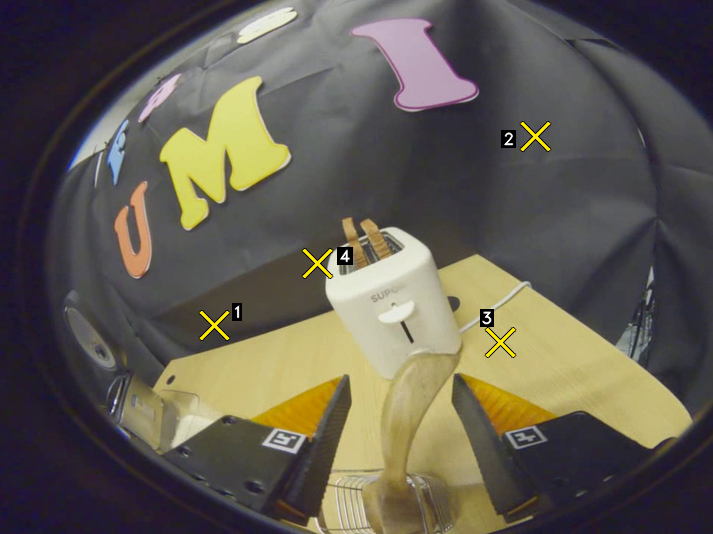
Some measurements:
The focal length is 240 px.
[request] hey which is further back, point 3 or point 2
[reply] point 2
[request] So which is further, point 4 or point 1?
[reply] point 1
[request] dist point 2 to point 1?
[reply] about 94.3 centimeters
